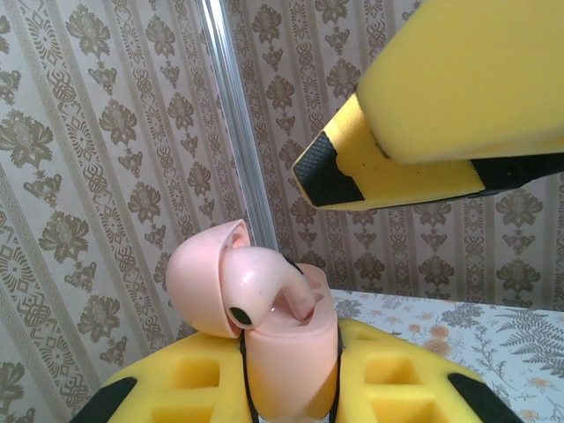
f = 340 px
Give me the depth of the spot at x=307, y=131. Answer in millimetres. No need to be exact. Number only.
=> 729
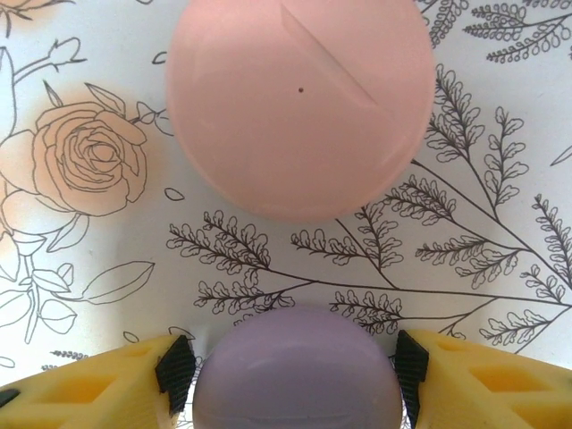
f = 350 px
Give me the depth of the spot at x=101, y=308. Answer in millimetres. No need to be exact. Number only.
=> 89
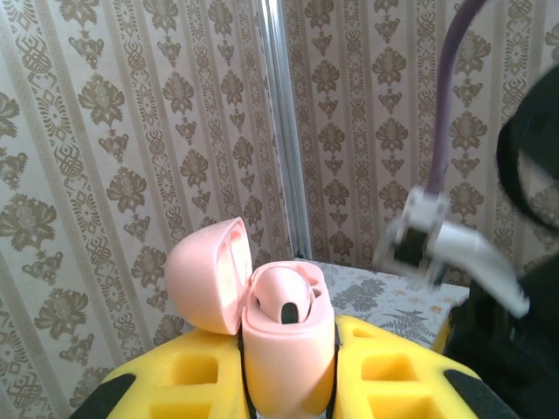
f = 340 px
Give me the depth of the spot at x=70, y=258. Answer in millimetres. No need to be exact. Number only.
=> 471
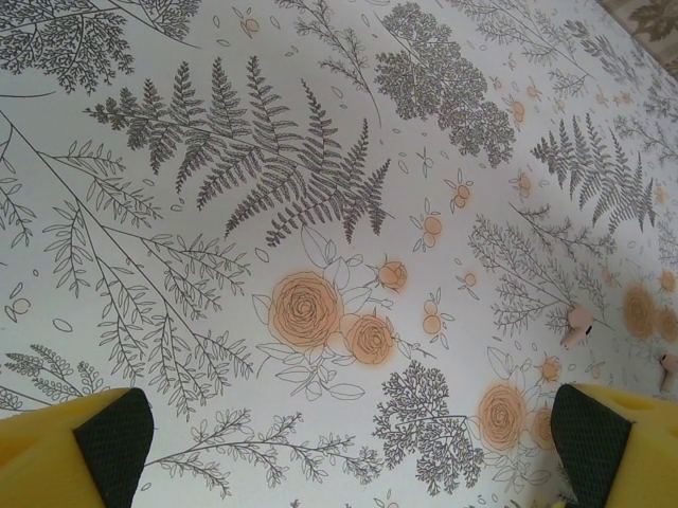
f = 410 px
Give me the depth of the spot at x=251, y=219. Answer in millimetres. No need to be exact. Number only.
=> 211
